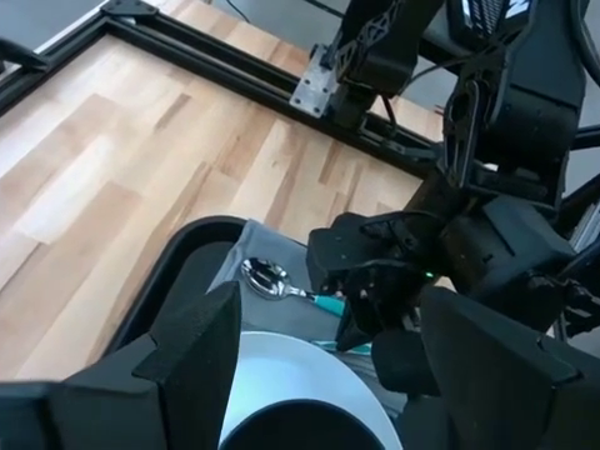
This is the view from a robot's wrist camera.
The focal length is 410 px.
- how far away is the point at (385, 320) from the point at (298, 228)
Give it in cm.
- about 19.6 centimetres
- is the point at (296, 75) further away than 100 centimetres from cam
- no
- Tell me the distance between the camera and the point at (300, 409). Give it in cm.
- about 30.2 centimetres
